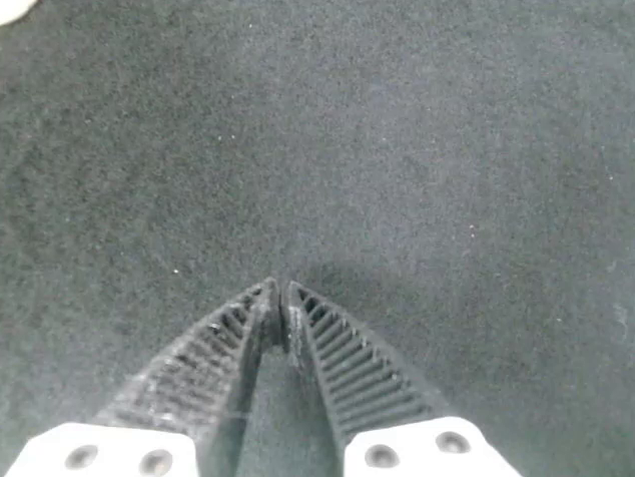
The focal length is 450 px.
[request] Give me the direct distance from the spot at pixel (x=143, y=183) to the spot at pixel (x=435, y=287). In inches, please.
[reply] 4
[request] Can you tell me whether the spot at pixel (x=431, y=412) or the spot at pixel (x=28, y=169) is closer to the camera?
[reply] spot at pixel (x=431, y=412)
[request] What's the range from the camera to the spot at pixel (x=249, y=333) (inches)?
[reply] 4
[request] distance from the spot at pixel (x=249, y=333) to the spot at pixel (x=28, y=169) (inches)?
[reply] 3
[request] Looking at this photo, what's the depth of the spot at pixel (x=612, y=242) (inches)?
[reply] 6
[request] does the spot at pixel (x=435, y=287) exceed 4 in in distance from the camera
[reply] Yes
